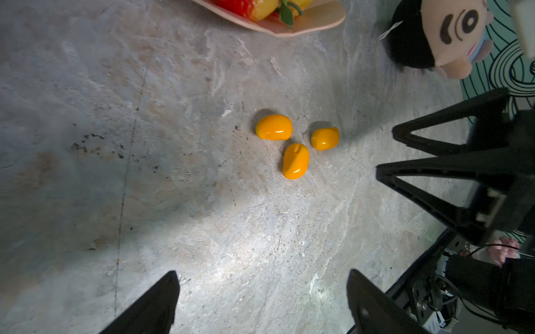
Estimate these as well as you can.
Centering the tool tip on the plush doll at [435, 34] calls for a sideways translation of 0.22 m right.
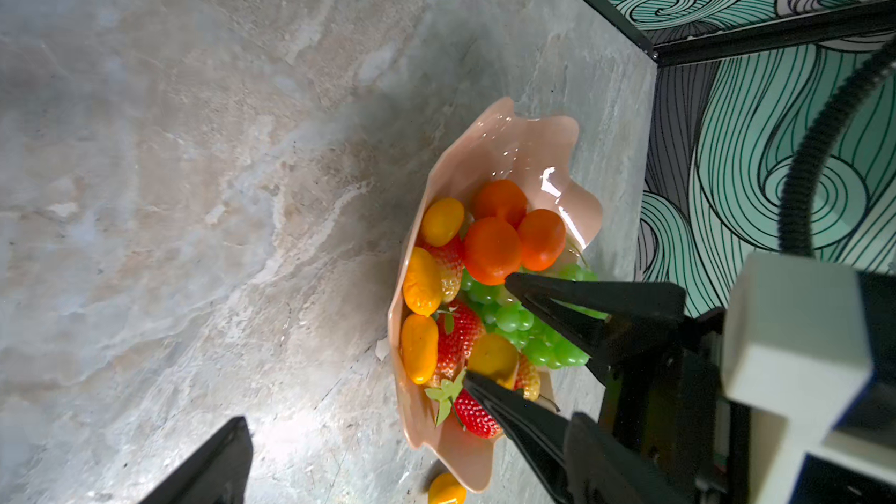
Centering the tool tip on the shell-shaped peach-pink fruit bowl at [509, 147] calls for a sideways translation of 0.07 m right.
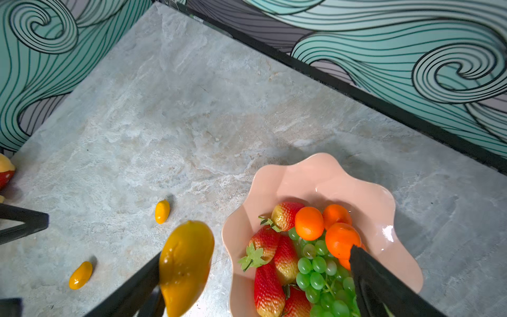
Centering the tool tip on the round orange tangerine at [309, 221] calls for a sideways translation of 0.07 m right.
